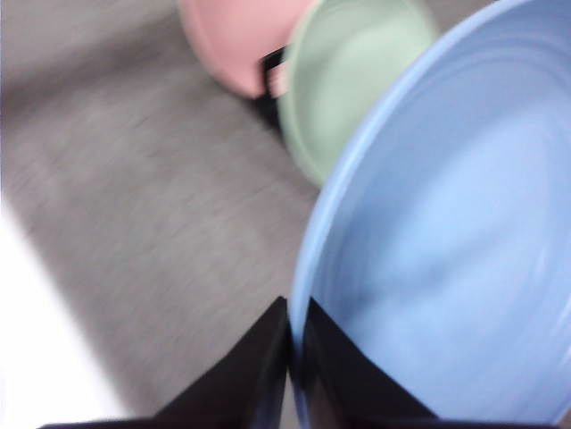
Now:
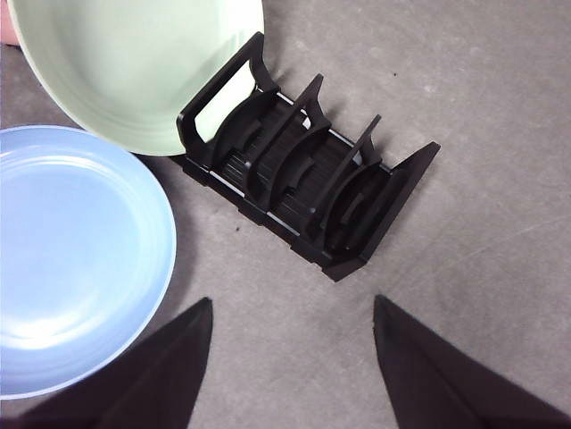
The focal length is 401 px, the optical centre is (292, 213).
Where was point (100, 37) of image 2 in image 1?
[318, 101]
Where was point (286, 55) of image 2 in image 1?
hidden
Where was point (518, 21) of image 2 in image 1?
out of view
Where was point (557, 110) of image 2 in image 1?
out of view
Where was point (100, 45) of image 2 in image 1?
[316, 106]
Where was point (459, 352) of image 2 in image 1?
on the gripper
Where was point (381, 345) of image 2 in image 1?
on the gripper
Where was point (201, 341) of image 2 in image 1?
on the gripper
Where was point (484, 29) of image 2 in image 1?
out of view
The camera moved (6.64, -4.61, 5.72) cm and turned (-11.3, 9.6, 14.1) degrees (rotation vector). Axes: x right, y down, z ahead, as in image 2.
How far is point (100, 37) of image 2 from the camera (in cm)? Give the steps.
In image 1: (318, 101)
Lens distortion: small
With the camera's turn undone = (318, 101) rotated by (11.3, -9.6, -14.1) degrees = (209, 14)
Disparity in x = 209 - 100 = 109 px
Pixels from centre = 209 - 292 = -83 px
Depth = (focal length · move right - pixels from centre · move ahead) / disparity = (401 · 6.64 - (-83) · 5.72) / 109 = (2662.64 - (-474.76)) / 109 = 3137.4 / 109 = 28.8 cm
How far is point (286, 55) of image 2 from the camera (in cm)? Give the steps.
In image 1: hidden, so can't triangulate
Depth by eye ≈ 41.9 cm
